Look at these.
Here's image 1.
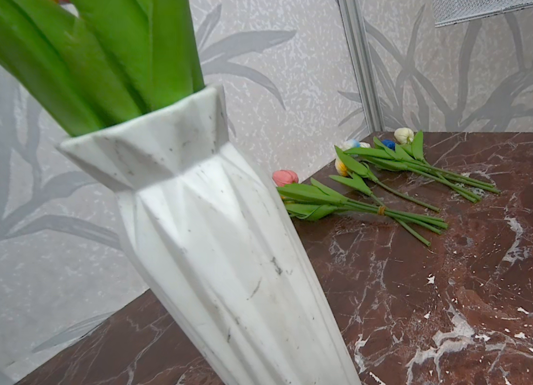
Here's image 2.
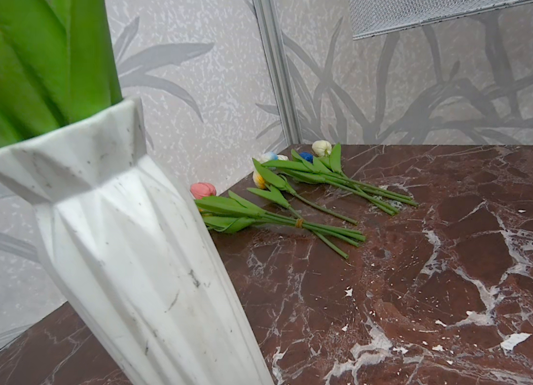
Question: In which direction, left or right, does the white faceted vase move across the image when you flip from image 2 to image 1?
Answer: right

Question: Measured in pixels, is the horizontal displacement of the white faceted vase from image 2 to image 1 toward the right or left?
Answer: right

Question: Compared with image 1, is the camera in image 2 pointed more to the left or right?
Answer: right

